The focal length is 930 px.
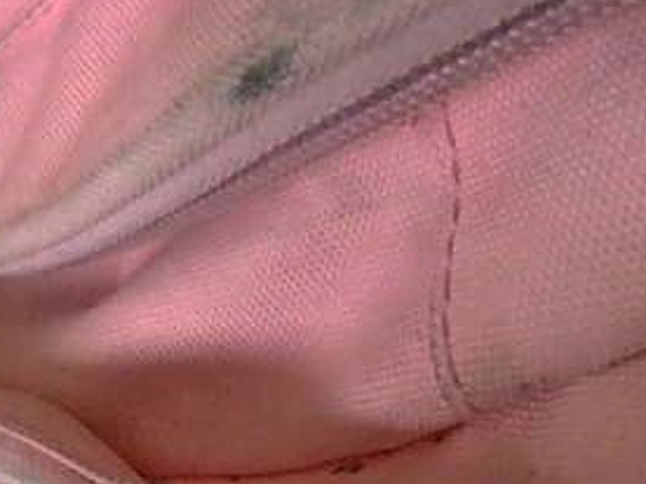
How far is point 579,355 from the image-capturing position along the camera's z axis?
8.0 centimetres

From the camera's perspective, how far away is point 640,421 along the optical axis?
0.076 metres

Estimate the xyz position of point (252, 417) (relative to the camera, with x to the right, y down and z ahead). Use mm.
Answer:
(-8, 19, 102)

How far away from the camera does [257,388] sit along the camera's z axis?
4.00 inches

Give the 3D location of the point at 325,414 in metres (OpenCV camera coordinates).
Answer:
(0.000, 0.018, 0.097)

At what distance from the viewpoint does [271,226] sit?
9.9 centimetres

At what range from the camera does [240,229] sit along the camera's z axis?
10.2cm

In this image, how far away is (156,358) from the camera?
0.108m

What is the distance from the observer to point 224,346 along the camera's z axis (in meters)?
0.104

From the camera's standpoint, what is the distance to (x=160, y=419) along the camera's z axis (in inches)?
4.21

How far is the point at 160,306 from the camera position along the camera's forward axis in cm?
10.8
